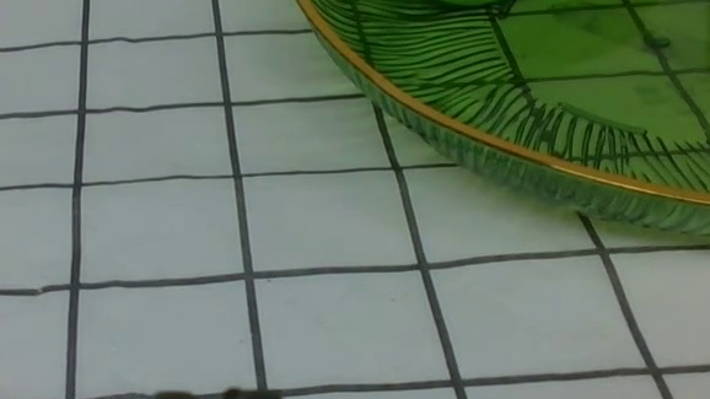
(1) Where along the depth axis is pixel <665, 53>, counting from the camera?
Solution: 386mm
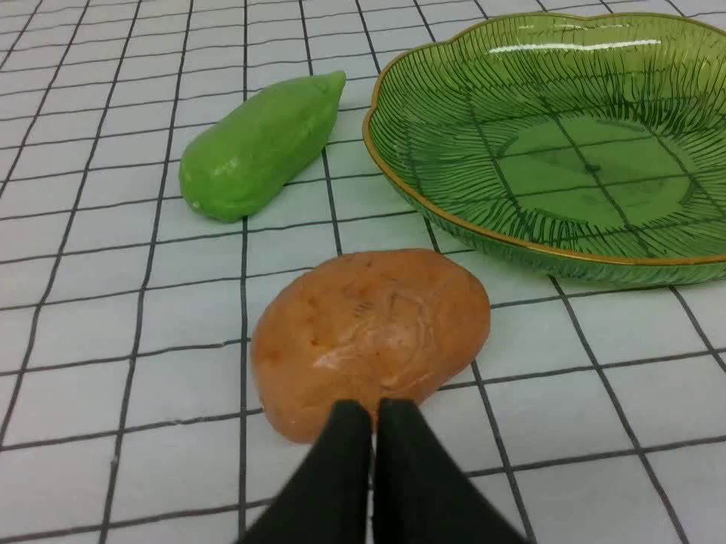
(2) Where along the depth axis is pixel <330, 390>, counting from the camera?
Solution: 227mm
